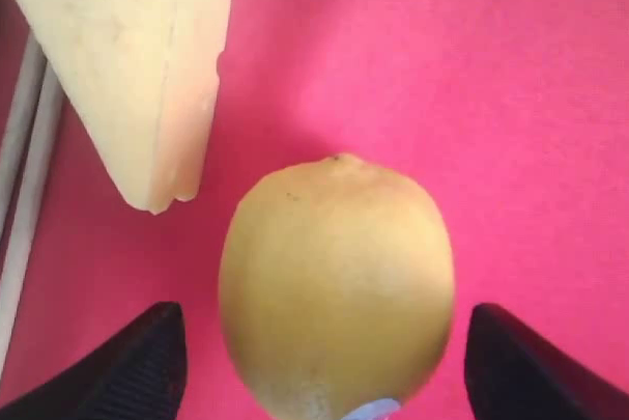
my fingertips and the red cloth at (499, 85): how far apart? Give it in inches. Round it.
Approximately 3 in

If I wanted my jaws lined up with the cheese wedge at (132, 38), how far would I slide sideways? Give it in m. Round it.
Left by 0.05 m

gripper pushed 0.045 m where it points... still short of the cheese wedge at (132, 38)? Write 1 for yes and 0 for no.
0

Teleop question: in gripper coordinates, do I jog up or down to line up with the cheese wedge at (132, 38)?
Up

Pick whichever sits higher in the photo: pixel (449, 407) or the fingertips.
The fingertips

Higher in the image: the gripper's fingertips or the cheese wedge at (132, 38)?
The cheese wedge at (132, 38)

